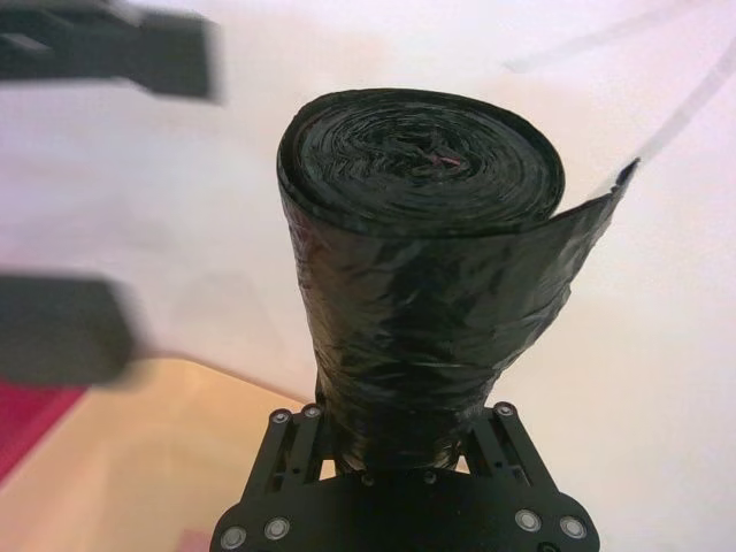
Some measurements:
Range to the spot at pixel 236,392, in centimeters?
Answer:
32.9 cm
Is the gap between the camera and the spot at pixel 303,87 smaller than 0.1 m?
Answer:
Nope
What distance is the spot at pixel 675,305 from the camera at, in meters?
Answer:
0.243 m
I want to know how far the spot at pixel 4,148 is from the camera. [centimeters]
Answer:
27.0 cm
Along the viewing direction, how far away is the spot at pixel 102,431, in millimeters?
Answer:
318 mm
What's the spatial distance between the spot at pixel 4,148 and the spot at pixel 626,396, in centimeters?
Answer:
40.8 cm
